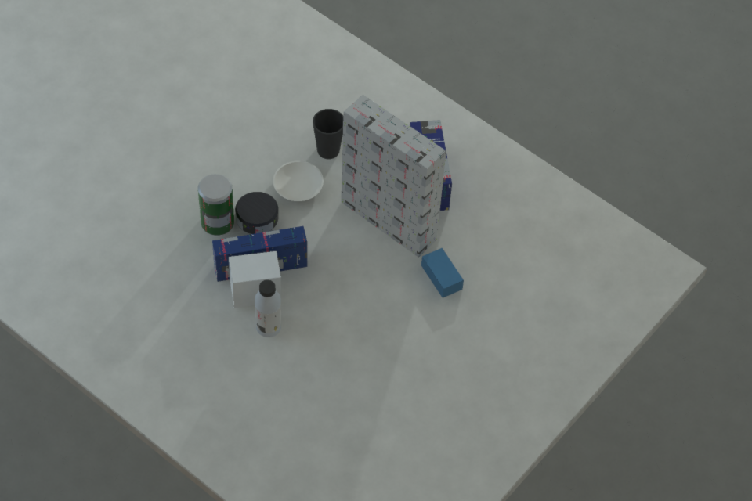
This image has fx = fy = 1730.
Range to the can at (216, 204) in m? 3.31
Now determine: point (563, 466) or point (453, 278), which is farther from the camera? point (563, 466)
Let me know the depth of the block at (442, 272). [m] 3.33
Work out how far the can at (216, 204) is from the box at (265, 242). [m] 0.12
